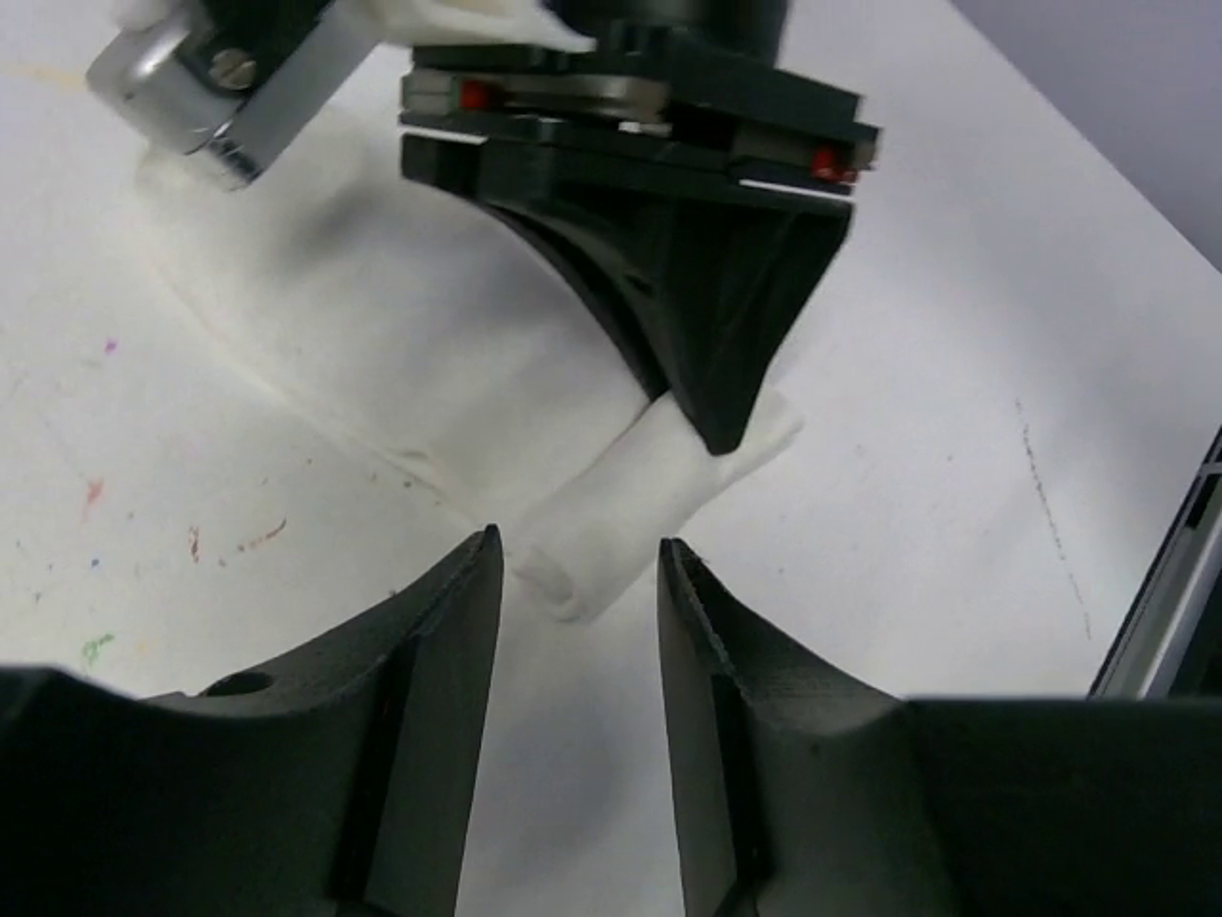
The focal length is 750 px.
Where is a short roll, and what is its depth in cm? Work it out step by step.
Location: (640, 493)
Opposite edges: (611, 445), (682, 525)
Apparent size = sqrt((682 - 611)^2 + (525 - 445)^2) = 107 px
Real size: about 3.2 cm
Distance = focal length * real size / apparent size = 750 * 3.2 / 107 = 22.4 cm
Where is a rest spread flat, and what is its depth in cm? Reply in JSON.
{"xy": [363, 316], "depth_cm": 22.6}
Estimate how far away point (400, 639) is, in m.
0.091
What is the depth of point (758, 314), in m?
0.207
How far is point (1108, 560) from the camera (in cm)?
29.7
